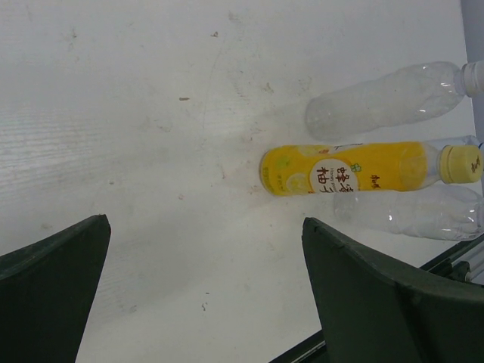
Is the gap between the gripper fingertips and the yellow bottle larger than 12 centimeters, measured in a straight line? Answer yes or no.
Yes.

I need the cap at (x=483, y=72) at the yellow bottle. Do I move it left or right in the picture?
Left.

The cap at (x=483, y=72) doesn't move. Which direction in the frame, up or down, does the yellow bottle have to travel to reach it?
Up.

Would the gripper fingertips undershoot the cap at (x=483, y=72) given a forward move of 42 centimeters? Answer yes or no.
No.

